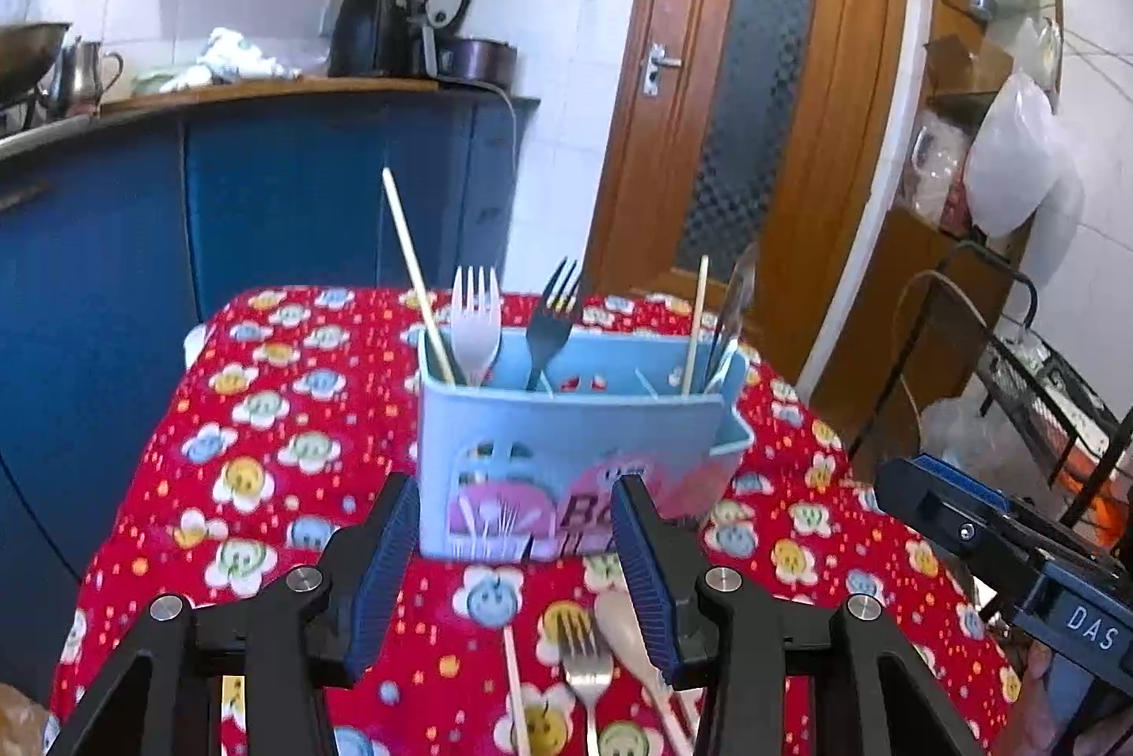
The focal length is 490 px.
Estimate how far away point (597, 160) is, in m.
1.500
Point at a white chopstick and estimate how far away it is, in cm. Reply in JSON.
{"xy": [431, 332], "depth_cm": 23.9}
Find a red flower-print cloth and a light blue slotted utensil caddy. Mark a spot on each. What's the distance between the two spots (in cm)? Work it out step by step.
Red flower-print cloth: pixel (290, 418), depth ≈ 31.7 cm
Light blue slotted utensil caddy: pixel (519, 468), depth ≈ 22.2 cm
Difference in the image plane ≈ 16.2 cm
Depth difference = 31.7 - 22.2 = 9.5 cm
Straight-line distance = sqrt(difference in the image plane^2 + depth difference^2) = sqrt(16.2^2 + 9.5^2) = 18.8 cm
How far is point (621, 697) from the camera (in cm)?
18.6
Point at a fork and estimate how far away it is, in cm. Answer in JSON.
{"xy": [585, 654], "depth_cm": 19.8}
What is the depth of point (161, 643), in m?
0.050
